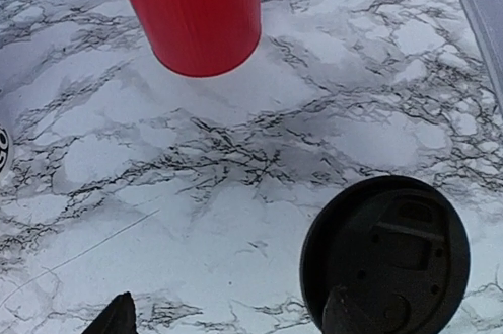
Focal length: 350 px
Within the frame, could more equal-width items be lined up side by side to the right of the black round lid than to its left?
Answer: no
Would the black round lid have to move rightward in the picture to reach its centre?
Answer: no
